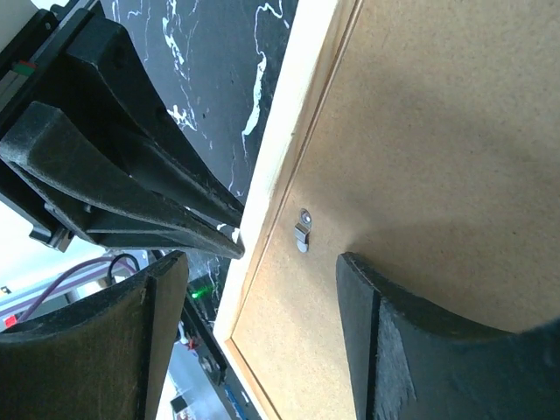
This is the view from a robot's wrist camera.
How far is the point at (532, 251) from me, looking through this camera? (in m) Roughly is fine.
0.09 m

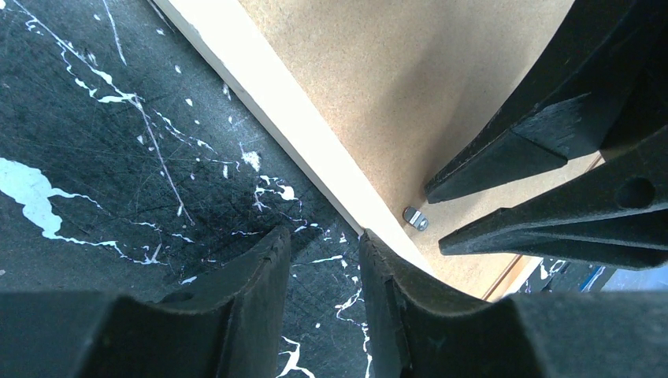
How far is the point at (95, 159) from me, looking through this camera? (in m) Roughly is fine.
0.10 m

